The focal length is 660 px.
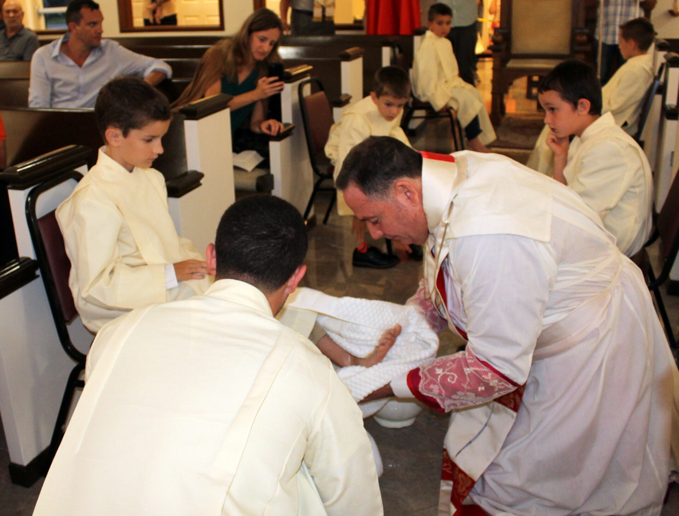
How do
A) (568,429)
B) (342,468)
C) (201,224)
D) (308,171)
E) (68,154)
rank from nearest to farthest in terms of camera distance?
(342,468) → (568,429) → (68,154) → (201,224) → (308,171)

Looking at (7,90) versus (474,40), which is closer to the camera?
(7,90)

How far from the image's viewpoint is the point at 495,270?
4.77ft

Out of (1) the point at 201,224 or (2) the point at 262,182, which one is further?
(2) the point at 262,182

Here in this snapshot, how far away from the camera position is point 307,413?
3.32 ft

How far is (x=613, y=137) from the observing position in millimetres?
2426

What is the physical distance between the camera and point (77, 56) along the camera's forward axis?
3.99m

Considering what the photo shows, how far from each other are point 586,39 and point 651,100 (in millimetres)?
2459

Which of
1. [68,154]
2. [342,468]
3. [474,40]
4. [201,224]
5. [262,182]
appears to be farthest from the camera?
[474,40]

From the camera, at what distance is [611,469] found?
1.73 meters

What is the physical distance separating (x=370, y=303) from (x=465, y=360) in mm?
506

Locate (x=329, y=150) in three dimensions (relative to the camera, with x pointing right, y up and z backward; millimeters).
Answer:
(-60, 614, -3764)

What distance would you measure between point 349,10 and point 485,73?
2364mm

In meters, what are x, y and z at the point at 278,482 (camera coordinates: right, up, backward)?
(-0.09, -0.33, -0.97)

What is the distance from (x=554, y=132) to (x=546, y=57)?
435 cm

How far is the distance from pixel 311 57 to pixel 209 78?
7.74 feet

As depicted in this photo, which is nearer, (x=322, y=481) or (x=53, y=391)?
(x=322, y=481)

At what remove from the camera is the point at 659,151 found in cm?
399

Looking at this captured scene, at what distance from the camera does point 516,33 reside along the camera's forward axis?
262 inches

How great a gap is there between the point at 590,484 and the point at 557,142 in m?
1.60

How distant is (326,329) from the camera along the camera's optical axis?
6.81ft

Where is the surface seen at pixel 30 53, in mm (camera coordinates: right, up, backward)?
(-2801, 1859, -5984)

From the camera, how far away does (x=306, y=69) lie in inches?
158
